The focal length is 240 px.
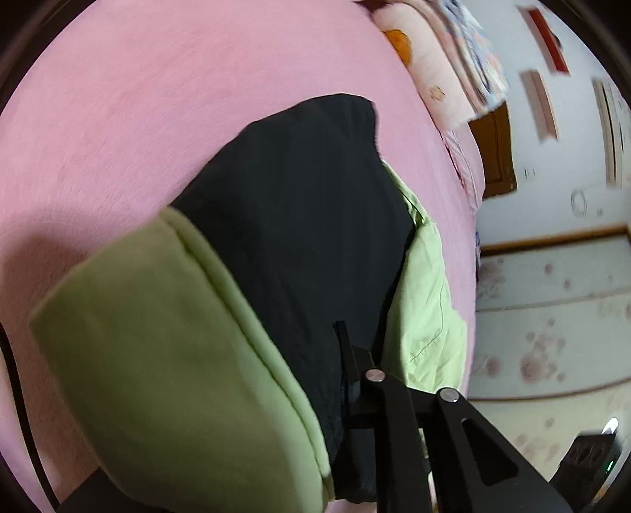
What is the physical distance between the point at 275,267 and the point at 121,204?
0.279 feet

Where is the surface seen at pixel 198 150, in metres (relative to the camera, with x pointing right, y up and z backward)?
(-0.066, 0.067, -0.116)

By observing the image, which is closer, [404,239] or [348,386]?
[348,386]

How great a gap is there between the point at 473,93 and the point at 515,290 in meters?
1.505

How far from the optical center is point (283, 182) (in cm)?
13.8

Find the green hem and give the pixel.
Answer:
(157, 335)

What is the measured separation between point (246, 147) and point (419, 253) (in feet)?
0.641

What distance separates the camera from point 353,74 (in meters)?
0.319

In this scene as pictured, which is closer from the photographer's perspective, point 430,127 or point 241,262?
point 241,262

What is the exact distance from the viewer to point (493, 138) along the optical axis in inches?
43.38

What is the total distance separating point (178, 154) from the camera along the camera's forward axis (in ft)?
0.348

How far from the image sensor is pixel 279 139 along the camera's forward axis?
14.1 centimetres

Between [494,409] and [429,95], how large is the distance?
1.676 metres

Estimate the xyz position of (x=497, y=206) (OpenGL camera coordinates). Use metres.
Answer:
(1.461, 0.483, -1.489)

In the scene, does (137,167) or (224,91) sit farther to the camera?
(224,91)

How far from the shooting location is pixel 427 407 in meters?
0.066

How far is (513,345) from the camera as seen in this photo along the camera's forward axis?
3.792ft

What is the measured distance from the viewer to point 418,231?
25.9 cm
